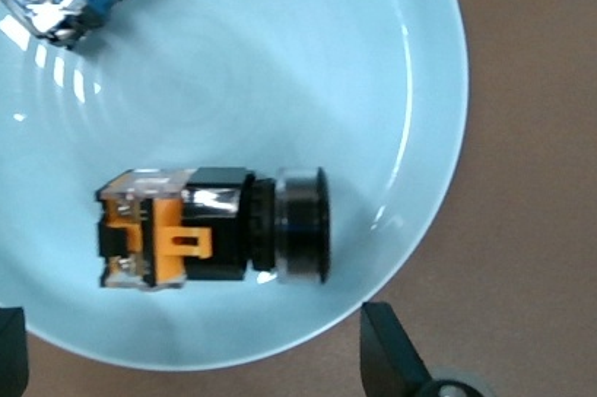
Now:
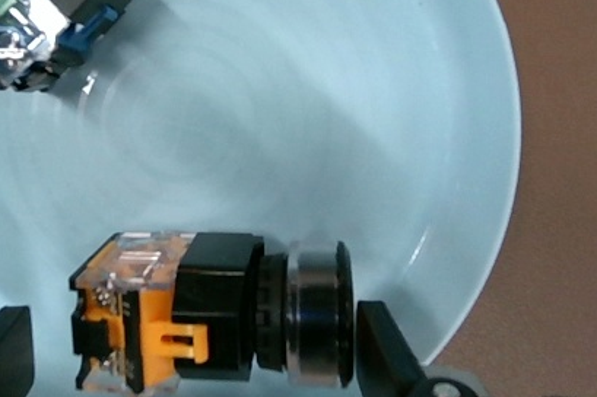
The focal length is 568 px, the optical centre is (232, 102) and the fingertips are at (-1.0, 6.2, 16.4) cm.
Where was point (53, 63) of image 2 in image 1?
[78, 22]
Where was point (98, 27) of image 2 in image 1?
out of view
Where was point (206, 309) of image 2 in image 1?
[209, 212]
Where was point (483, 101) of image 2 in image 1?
[438, 59]
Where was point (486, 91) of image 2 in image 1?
[440, 51]
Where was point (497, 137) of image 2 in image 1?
[448, 92]
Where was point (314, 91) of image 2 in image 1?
[297, 51]
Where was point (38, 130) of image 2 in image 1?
[62, 83]
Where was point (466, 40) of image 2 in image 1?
[423, 9]
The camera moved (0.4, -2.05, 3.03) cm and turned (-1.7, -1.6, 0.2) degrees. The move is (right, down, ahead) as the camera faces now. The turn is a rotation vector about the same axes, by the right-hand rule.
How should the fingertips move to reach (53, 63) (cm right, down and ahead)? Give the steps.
Same point in image 1: (78, 22)
Lens distortion: small
With the camera's turn undone = (78, 22) rotated by (1.7, 1.6, -0.2) degrees = (94, 6)
Shift in y = 6 - 63 = -57 px
Pixels from centre = 6 - 102 = -96 px
Depth = (focal length * move down - pixels from centre * move ahead) / shift = (568 * (-2.05) - (-96) * 3.03) / (-57) = (-1164.4 - (-290.88)) / (-57) = -873.52 / (-57) = 15.3 cm
Right of the camera = (x - centre x) * depth / focal length = (53 - 232) * 15.3 / 568 = -4.8 cm
Down from the camera = (y - centre y) * depth / focal length = (63 - 102) * 15.3 / 568 = -1.1 cm
Offset = (right, down, depth) - fingertips = (-4.8, -1.1, 15.3) - (-1.0, 6.2, 16.4) = (-3.8, -7.3, -1.1) cm
Would the fingertips close on that exact spot? no
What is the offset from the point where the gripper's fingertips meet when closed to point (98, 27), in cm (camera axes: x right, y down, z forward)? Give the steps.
Same point in image 1: out of view, so can't triangulate
Depth by eye: about 15.4 cm
Right of the camera = (x - centre x) * depth / focal length = (98 - 232) * 15.4 / 568 = -3.6 cm
Down from the camera = (y - centre y) * depth / focal length = (27 - 102) * 15.4 / 568 = -2.0 cm
Offset = (right, down, depth) - fingertips = (-3.6, -2.0, 15.4) - (-1.0, 6.2, 16.4) = (-2.6, -8.2, -1.0) cm
Would the fingertips close on that exact spot? no
